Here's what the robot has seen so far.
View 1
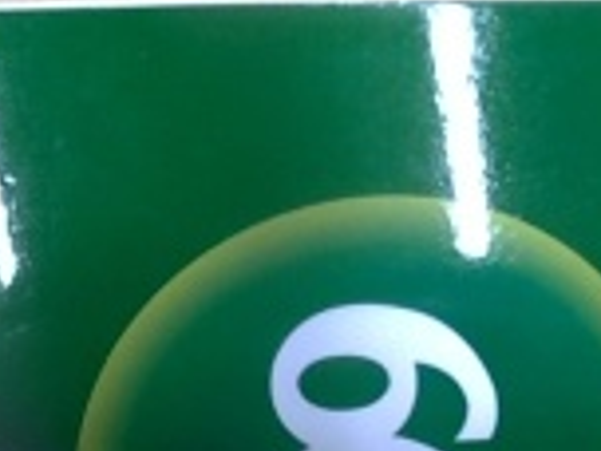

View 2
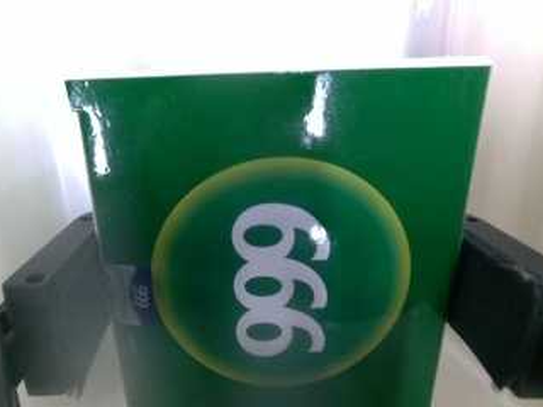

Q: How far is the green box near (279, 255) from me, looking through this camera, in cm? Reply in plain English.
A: Maybe 7.1cm.
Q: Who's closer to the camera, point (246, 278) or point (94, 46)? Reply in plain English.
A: It's point (246, 278).
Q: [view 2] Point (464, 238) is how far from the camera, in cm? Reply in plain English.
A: The camera is 8.0cm from point (464, 238).
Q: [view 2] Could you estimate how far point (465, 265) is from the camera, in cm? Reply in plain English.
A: Depth: 7.9cm.
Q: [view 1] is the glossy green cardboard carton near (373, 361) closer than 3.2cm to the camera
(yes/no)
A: no
